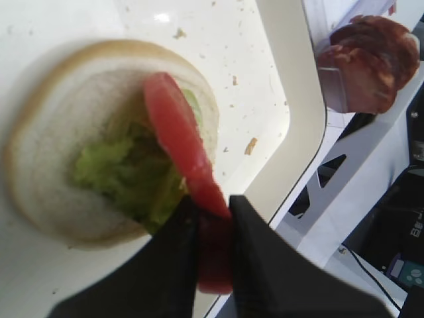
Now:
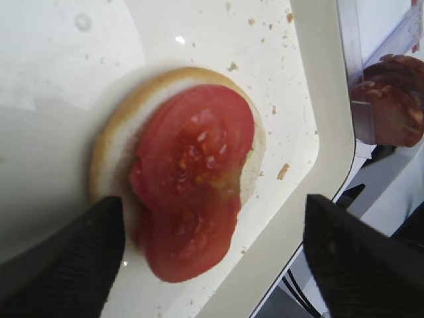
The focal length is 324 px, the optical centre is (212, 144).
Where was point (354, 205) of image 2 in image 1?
[336, 176]
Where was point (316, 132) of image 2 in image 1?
[285, 103]
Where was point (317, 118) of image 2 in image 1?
[285, 88]
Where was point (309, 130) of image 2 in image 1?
[278, 101]
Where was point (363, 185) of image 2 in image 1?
[344, 156]
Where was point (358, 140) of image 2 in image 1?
[329, 109]
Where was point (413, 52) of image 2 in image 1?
[390, 14]
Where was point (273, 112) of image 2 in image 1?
[234, 84]
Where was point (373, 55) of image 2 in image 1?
[345, 18]
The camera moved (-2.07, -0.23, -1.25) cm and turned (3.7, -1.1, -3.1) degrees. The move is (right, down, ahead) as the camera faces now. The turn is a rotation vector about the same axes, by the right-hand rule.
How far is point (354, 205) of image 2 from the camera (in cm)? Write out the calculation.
Match in image 1: (336, 176)
Lens distortion: small
Without the rotation = (336, 176) rotated by (-3.7, 1.1, 3.1) degrees = (342, 205)
Shift in x = 342 − 354 = -12 px
Pixels from centre = 342 − 212 = 130 px
Depth = (focal length × move right − pixels from centre × move ahead) ÷ shift = (324 × (-2.07) − 130 × (-1.25)) ÷ (-12) = (-670.68 − (-162.5)) ÷ (-12) = -508.18 ÷ (-12) = 42.3 cm
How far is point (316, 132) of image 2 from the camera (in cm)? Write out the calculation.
Match in image 1: (285, 103)
Lens distortion: small
Without the rotation = (285, 103) rotated by (-3.7, 1.1, 3.1) degrees = (293, 128)
Shift in x = 293 − 316 = -23 px
Pixels from centre = 293 − 212 = 81 px
Depth = (focal length × move right − pixels from centre × move ahead) ÷ shift = (324 × (-2.07) − 81 × (-1.25)) ÷ (-23) = (-670.68 − (-101.25)) ÷ (-23) = -569.43 ÷ (-23) = 24.8 cm
